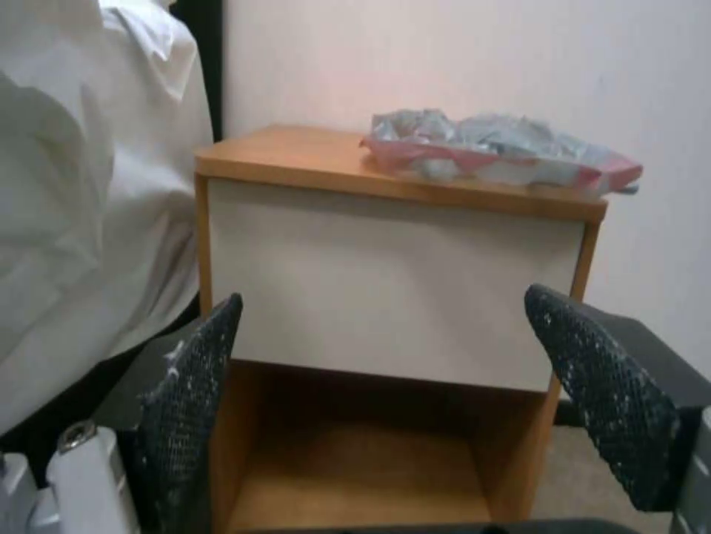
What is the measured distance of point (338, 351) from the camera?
0.395m

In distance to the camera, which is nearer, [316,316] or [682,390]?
[682,390]

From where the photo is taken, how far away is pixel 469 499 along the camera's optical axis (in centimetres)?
55.5

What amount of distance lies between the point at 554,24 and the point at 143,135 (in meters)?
0.631

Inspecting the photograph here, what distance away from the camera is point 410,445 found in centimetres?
62.8

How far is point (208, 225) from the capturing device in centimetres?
35.6

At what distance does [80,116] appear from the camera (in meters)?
0.178

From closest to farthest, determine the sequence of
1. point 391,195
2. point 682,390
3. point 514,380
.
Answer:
point 682,390, point 391,195, point 514,380

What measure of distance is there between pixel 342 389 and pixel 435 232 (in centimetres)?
42.9

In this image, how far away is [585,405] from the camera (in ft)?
0.321

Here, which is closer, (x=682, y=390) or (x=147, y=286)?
(x=682, y=390)

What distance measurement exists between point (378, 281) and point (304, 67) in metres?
0.385

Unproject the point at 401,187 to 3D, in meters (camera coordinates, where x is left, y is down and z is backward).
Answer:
(-0.041, -0.059, -0.332)

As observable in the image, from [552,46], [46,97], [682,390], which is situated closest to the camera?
[682,390]

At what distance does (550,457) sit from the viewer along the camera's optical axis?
2.373 ft

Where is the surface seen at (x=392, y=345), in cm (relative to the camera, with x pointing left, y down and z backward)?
(-4.0, 5.9, -39.3)

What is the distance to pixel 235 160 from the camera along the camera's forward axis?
1.082 feet

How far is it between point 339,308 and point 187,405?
294 mm

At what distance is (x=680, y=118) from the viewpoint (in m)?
0.634

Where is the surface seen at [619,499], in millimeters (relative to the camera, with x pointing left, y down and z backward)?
(-490, 315, -663)

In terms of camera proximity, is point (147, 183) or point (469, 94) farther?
point (469, 94)

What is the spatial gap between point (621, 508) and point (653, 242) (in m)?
0.386

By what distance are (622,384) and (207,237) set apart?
0.351 meters
